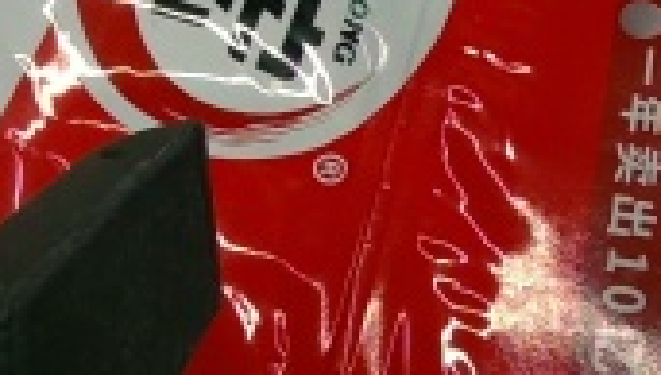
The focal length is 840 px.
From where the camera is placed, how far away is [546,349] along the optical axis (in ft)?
0.389

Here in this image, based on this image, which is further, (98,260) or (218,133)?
(218,133)

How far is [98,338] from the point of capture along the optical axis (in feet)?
0.245

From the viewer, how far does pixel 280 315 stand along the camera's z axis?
0.123 metres

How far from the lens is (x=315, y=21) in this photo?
14.1 centimetres

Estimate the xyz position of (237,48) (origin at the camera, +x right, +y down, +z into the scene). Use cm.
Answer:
(-1.4, -2.3, 13.9)

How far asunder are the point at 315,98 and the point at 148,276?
0.060m

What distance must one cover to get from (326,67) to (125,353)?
0.070 m

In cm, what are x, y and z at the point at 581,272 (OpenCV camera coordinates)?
(3.7, 1.3, 12.3)

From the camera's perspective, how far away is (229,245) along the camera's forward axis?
0.416ft

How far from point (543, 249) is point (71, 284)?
7.5 cm

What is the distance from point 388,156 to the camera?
132mm

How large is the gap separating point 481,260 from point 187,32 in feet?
0.194

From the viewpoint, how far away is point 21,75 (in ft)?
0.439

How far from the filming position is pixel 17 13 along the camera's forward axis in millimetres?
137

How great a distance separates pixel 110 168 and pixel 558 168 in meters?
0.072

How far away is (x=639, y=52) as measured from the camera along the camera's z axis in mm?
135

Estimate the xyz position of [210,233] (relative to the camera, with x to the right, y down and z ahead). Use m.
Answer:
(-0.012, 0.005, 0.095)

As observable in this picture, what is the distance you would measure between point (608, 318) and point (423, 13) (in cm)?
6.0

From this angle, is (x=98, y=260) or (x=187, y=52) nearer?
(x=98, y=260)

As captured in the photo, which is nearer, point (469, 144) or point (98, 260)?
point (98, 260)
